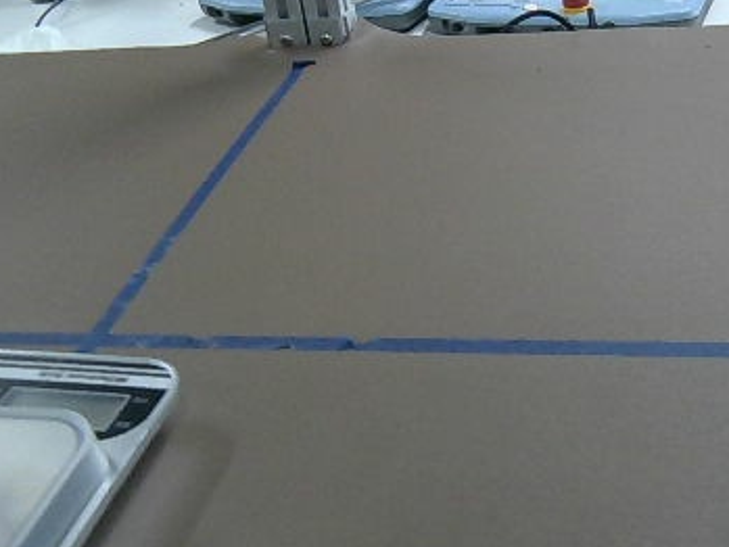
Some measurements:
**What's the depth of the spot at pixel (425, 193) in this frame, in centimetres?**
It's 55.5 centimetres away.

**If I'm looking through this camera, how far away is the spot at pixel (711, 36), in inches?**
Close to 27.3 inches.

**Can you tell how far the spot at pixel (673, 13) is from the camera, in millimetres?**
Roughly 953 millimetres.

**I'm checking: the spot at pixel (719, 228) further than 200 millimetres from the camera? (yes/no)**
yes

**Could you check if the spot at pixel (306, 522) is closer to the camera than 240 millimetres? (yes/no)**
no

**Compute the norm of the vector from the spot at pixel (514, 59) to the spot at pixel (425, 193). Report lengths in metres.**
0.206 metres or so.

